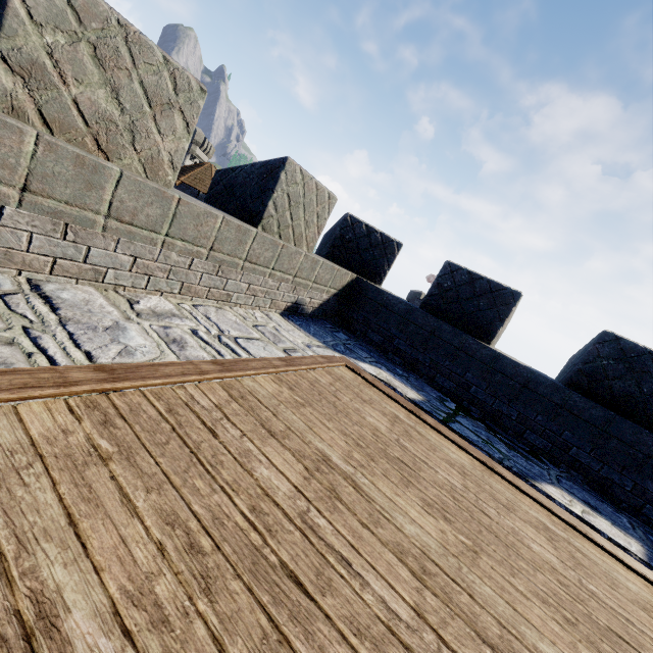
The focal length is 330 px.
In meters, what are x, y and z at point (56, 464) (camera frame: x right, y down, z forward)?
(-1.06, 0.54, 1.28)

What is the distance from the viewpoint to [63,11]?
2.14m

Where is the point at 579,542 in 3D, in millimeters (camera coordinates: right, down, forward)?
(2160, 1846, 2793)

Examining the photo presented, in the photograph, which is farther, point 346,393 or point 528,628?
point 346,393

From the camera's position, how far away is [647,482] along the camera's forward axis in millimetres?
4172

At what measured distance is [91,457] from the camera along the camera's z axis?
138 centimetres

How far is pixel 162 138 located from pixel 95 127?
53 cm

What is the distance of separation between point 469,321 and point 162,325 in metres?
4.72

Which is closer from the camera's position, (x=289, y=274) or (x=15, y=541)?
(x=15, y=541)

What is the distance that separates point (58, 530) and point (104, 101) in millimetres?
2915

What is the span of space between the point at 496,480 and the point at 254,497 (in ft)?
8.65

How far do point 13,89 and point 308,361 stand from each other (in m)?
3.06

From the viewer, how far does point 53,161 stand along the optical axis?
2.25m

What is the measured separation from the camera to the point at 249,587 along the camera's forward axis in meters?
1.21

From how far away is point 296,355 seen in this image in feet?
12.2

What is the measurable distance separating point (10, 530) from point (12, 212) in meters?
2.19

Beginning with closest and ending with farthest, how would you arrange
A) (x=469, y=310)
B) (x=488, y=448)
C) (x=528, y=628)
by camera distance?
(x=528, y=628)
(x=488, y=448)
(x=469, y=310)

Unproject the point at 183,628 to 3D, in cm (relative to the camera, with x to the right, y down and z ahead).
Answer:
(-44, 93, 100)

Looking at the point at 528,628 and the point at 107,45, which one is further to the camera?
the point at 107,45

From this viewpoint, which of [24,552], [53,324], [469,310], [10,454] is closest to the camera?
[24,552]

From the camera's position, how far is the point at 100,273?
2.85 m

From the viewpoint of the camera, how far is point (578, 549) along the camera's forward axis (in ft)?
8.80

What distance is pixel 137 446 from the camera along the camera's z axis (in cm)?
154
